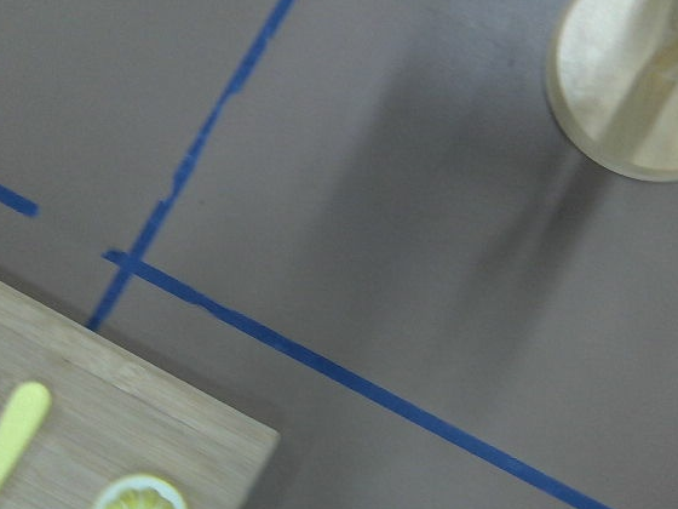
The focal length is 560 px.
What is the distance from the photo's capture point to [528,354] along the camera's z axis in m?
0.35

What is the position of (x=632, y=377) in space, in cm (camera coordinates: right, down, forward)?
(18.7, 7.9, 35.2)

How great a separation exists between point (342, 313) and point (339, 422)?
0.226ft

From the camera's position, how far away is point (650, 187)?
361 mm

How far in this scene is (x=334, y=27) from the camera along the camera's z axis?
0.38 meters

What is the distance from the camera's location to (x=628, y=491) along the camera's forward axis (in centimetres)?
34.6

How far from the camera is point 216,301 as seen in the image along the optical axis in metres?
0.36

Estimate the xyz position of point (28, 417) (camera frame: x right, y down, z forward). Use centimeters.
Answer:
(-18.7, 9.8, 34.0)

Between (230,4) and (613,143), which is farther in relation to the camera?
(230,4)

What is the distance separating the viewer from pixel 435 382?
1.164 feet

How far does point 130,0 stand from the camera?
381 millimetres

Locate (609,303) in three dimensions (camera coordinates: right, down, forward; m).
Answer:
(0.174, 0.032, 0.356)

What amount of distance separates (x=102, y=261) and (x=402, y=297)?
7.71 inches

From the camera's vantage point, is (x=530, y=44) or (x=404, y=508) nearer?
(x=404, y=508)

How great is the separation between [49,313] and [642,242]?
0.38 metres

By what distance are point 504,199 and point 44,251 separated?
11.86 inches

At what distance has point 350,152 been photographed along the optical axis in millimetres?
368

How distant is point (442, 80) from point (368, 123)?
57 mm

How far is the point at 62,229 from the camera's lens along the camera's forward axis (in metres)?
0.37

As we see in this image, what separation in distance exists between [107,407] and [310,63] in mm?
253
